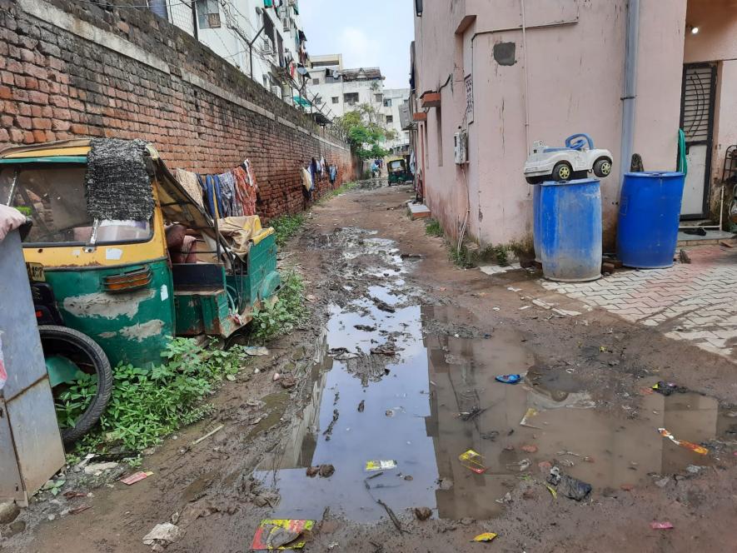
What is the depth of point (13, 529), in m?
2.40
